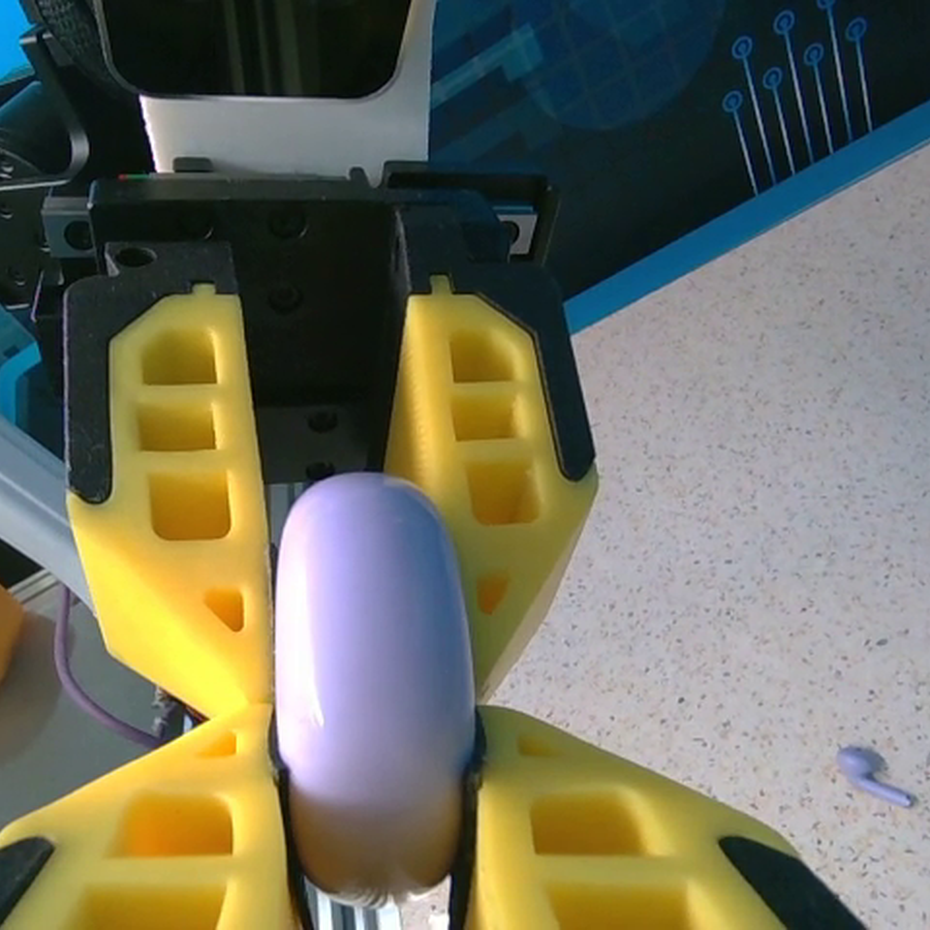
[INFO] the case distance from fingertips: 1.2 inches
